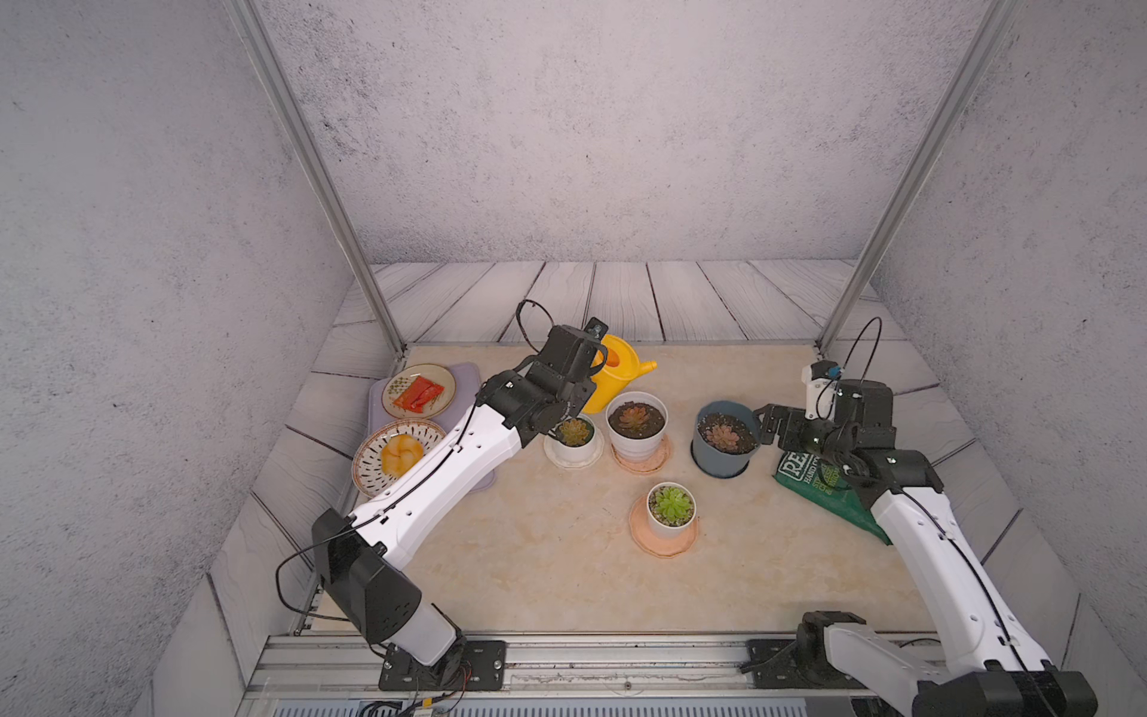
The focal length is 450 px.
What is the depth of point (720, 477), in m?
0.964
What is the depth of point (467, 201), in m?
0.970
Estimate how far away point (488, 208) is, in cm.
98.4
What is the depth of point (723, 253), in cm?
106.1
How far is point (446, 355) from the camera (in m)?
1.241
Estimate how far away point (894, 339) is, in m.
1.006
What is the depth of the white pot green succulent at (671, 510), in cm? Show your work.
Opposite edges: (646, 510), (696, 510)
Real span ~ 9.3 cm
Span in the image = 696 - 646 = 50 px
Depth = focal length * real span / span in the image = 450 * 9.3 / 50 = 83.7 cm
